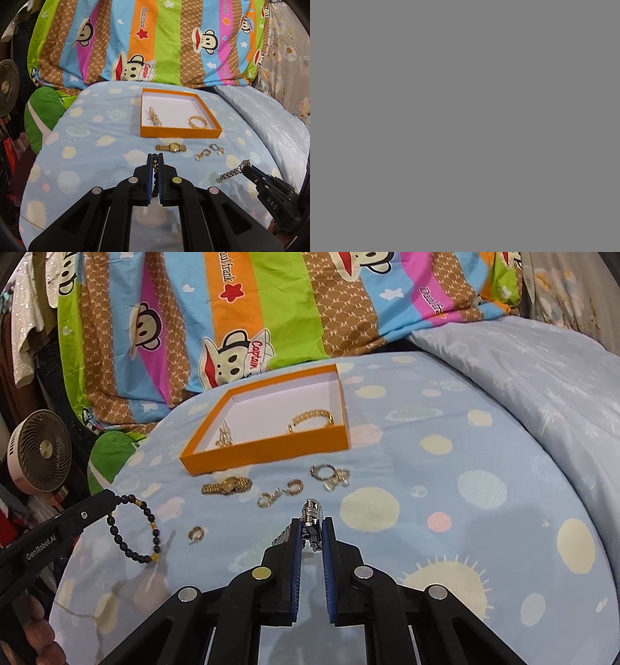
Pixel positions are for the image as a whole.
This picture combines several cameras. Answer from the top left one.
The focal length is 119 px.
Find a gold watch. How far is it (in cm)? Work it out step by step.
Location: (171, 148)
Opposite edges: (155, 147), (186, 147)
Apparent size = 186 - 155 = 31 px
Real size ≈ 6.6 cm
Depth = focal length × real size / apparent size = 119 × 6.6 / 31 = 25.3 cm
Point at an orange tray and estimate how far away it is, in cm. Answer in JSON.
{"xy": [180, 134], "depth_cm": 26.3}
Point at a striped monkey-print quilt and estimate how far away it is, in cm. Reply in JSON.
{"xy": [155, 48], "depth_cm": 51.9}
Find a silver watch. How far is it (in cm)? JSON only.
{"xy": [233, 171], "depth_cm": 16.9}
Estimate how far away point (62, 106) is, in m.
0.424
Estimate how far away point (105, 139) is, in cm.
24.2
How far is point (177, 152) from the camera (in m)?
0.242
